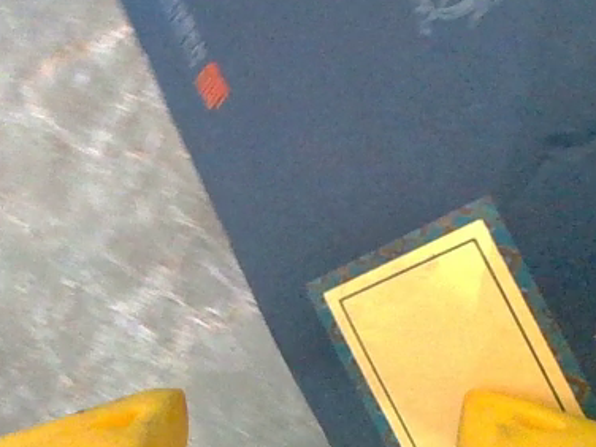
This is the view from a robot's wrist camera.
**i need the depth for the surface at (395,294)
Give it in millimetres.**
106 millimetres.

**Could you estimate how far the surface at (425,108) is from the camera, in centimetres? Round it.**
10 centimetres.

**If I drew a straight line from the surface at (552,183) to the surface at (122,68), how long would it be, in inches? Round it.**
4 inches.

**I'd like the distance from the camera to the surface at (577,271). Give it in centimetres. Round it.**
9 centimetres.

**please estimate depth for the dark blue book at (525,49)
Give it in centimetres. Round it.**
9 centimetres.

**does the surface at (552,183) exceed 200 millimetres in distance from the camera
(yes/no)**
No.

